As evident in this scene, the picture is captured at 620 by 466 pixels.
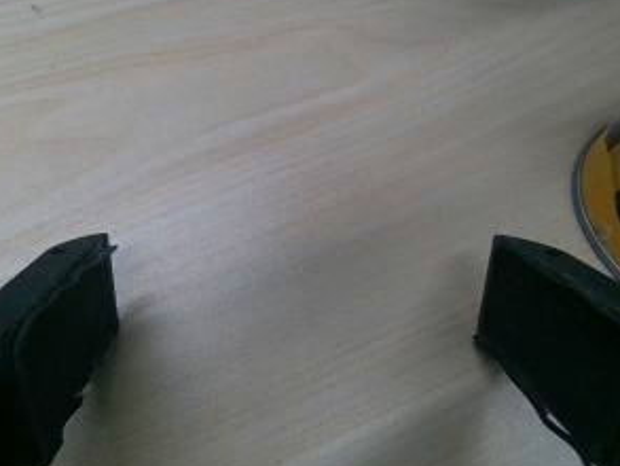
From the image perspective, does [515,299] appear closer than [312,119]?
Yes

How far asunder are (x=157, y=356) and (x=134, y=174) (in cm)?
5.2

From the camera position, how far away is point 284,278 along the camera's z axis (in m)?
0.11

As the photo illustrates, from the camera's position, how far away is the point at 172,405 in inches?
3.84

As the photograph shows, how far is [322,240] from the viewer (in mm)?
120

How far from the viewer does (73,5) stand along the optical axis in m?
0.15

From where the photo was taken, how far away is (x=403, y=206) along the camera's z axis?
0.13m

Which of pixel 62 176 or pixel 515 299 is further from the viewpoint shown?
pixel 62 176

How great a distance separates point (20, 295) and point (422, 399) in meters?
0.08

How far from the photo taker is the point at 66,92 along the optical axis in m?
0.14

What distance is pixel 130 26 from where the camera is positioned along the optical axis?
15.2cm

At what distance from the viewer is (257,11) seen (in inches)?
6.31

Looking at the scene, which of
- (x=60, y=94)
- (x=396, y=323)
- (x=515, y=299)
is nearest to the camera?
(x=515, y=299)

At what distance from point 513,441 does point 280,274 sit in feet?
0.20

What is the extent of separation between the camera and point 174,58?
0.480ft

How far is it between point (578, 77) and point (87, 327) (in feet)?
0.53

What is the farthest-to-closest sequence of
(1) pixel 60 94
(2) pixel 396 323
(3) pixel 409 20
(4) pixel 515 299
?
(3) pixel 409 20 > (1) pixel 60 94 > (2) pixel 396 323 > (4) pixel 515 299

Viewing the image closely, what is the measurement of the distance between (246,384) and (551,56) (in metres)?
0.14

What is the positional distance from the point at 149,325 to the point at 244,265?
0.089 feet

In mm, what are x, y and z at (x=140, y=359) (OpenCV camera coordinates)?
(-39, 29, 101)

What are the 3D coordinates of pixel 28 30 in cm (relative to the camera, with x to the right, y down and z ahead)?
(-9.6, -6.9, 14.7)

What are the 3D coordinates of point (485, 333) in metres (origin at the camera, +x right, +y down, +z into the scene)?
(0.038, 0.022, 0.106)
